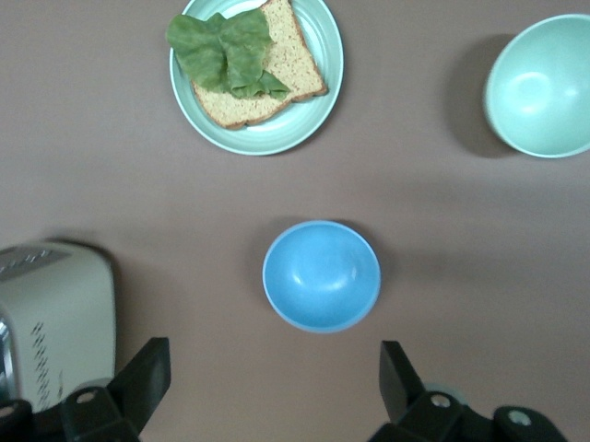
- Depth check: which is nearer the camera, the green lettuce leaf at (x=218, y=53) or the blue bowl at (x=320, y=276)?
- the green lettuce leaf
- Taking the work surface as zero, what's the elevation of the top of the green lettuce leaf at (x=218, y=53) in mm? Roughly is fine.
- 44 mm
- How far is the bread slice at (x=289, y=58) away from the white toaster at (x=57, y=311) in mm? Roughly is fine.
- 378 mm
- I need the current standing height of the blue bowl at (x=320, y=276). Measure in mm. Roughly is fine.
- 41 mm
